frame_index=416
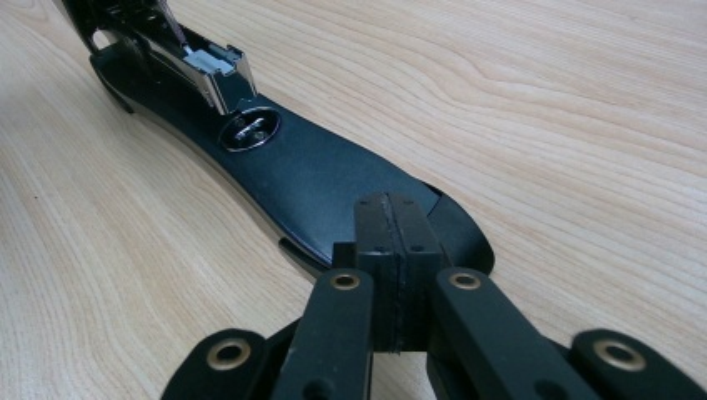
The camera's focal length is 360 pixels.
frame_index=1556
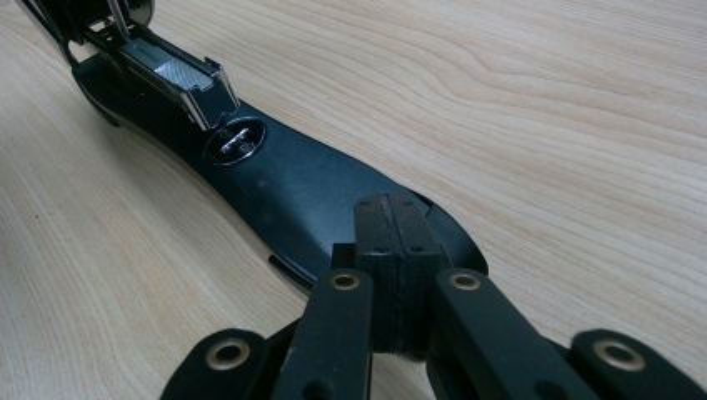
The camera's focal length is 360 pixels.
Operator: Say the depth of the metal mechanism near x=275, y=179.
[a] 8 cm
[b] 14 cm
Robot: [b]
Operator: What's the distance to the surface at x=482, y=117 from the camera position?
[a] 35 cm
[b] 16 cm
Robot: [b]
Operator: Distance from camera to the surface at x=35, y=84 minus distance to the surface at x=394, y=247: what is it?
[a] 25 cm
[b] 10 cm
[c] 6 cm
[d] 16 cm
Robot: [d]
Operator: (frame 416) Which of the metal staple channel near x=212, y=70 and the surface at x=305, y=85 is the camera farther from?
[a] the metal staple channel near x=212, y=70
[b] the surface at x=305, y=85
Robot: [b]
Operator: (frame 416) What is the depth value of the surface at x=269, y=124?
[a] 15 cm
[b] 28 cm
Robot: [a]
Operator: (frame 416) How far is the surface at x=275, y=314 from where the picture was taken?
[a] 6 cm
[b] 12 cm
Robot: [b]
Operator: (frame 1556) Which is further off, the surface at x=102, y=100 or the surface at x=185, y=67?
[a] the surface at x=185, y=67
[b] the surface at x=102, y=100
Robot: [b]
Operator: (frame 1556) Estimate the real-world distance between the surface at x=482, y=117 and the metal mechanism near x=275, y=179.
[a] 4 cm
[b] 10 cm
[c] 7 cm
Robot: [b]
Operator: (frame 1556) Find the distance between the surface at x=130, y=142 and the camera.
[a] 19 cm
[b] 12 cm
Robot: [a]
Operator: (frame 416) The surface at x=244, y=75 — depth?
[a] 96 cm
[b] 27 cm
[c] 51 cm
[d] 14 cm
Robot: [d]
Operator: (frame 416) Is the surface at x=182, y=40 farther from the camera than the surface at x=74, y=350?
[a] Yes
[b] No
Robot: [a]
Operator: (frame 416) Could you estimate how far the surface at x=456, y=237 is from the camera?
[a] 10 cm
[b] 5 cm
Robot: [a]
